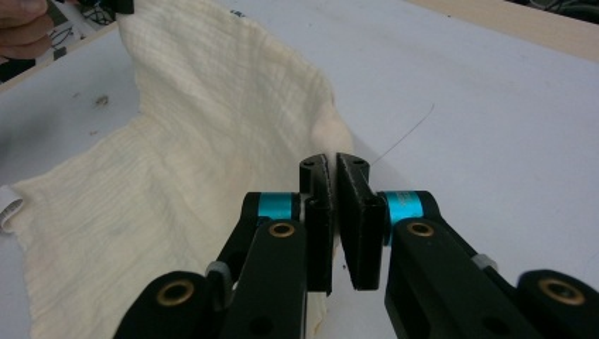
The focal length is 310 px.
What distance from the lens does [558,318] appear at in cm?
4.7

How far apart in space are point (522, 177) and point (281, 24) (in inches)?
11.93

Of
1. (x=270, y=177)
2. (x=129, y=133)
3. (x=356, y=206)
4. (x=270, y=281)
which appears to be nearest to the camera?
(x=270, y=281)

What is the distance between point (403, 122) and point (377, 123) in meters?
0.020

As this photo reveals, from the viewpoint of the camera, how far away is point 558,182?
19.1 centimetres

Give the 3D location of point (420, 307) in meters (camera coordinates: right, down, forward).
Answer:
(0.024, 0.027, 0.059)

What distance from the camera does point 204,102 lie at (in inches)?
9.80

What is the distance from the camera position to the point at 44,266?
0.243 meters

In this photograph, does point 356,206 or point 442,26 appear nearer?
point 356,206

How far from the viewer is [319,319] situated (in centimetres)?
17.3

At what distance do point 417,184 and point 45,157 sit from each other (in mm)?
371

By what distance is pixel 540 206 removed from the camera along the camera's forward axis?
18.5 centimetres

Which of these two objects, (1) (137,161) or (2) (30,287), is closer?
(2) (30,287)

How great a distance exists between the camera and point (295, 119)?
0.593 feet

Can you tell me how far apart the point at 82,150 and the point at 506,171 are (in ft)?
1.255

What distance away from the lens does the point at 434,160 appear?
22.0cm

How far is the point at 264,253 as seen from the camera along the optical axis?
6.2 centimetres

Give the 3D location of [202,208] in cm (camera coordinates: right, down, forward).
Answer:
(-7.5, 3.1, 24.1)

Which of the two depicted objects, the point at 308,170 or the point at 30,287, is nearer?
the point at 308,170

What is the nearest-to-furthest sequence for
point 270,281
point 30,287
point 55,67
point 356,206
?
point 270,281 < point 356,206 < point 30,287 < point 55,67

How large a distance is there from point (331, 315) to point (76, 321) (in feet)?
0.575

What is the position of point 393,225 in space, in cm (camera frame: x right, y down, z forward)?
(2.4, 1.4, 7.7)

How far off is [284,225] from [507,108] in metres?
0.236
